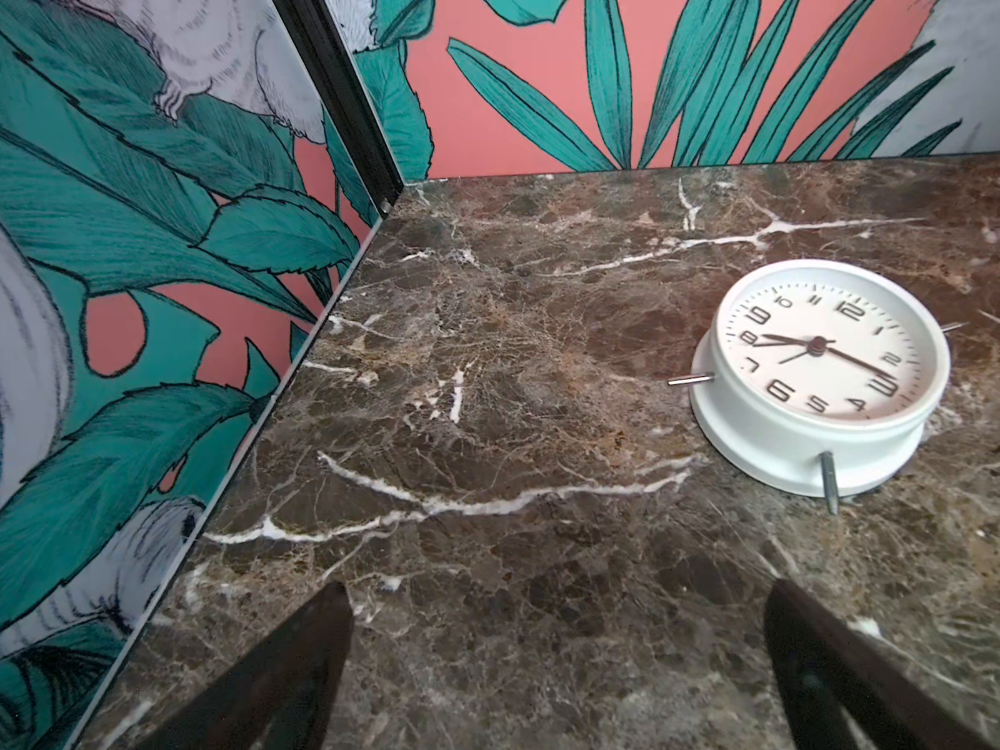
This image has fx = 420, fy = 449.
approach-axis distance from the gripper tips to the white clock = 125mm
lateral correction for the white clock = right
